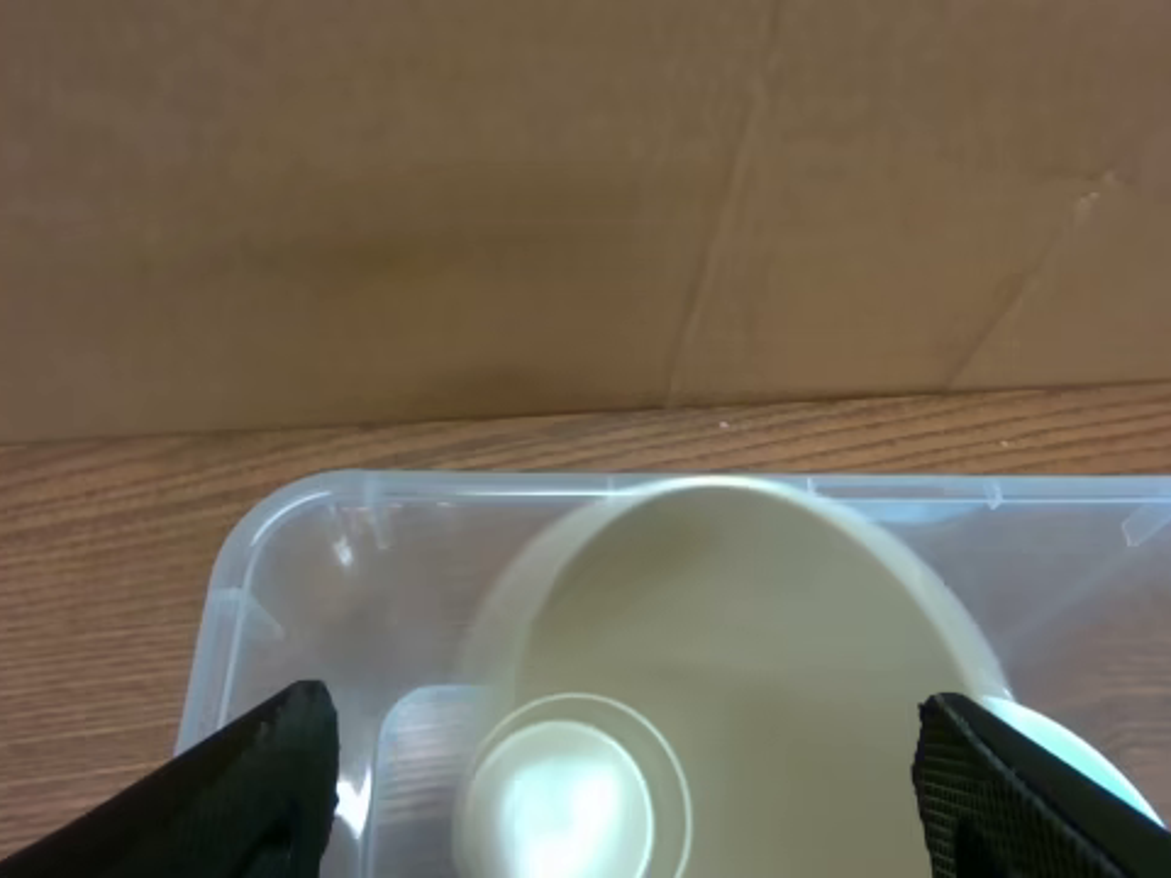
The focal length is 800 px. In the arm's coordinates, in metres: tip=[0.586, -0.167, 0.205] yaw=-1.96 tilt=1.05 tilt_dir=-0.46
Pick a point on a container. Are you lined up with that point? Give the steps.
Container: at (1150, 593)
Spot straight below the gripper: below the image
Offset right in the image ≈ 0.171 m
Offset up in the image ≈ 0.071 m
Image right, in the arm's axes = (cos(yaw), sin(yaw)) = (cos(-1.96), sin(-1.96)) = (-0.379, -0.925)
Image up, in the arm's axes = (-sin(yaw), cos(yaw)) = (0.925, -0.379)
Move = offset right × image right + offset up × image up = 0.171 × (-0.379, -0.925) + 0.071 × (0.925, -0.379) = (0.001, -0.185) m
Target = tip + move = (0.586, -0.167) + (0.001, -0.185) = (0.587, -0.352) m
Distance to move = √(0.001² + (-0.185)²) = 0.185 m
Lined up (within 0.02 m)? 0.185 ≥ 0.02, so no
